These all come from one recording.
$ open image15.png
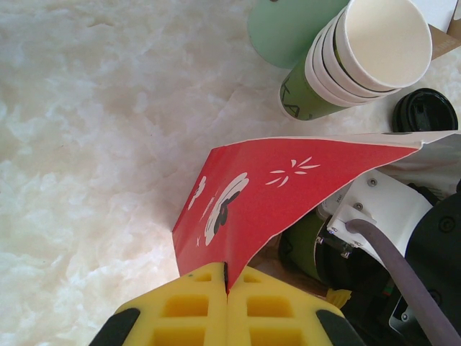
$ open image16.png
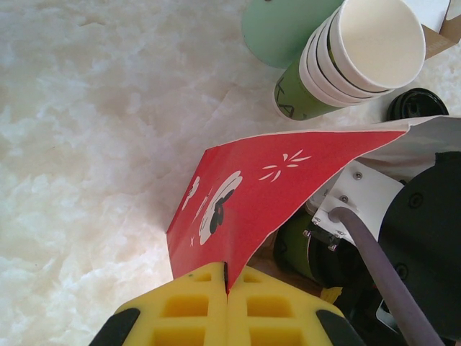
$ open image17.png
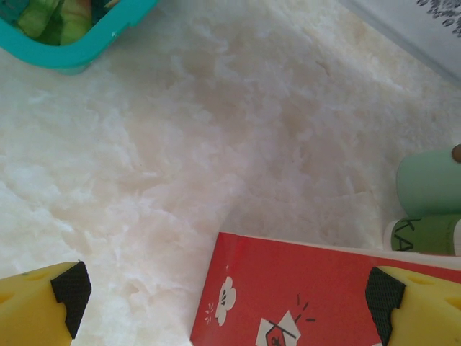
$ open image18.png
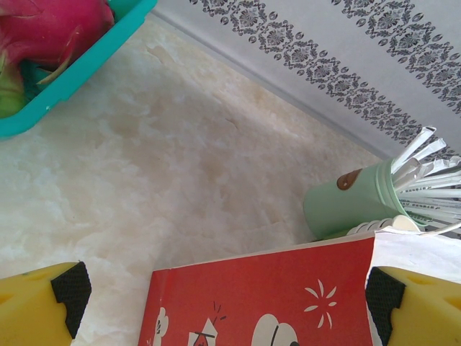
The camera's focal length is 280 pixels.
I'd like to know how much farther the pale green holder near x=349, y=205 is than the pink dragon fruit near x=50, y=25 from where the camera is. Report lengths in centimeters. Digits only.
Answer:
15.6
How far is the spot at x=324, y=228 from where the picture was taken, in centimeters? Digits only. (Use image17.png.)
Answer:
34.9
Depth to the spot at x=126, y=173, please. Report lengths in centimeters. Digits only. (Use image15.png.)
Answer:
32.4
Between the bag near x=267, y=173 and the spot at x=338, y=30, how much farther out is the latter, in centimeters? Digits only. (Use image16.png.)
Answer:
10.3
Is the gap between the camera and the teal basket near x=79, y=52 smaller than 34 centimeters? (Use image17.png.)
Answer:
Yep
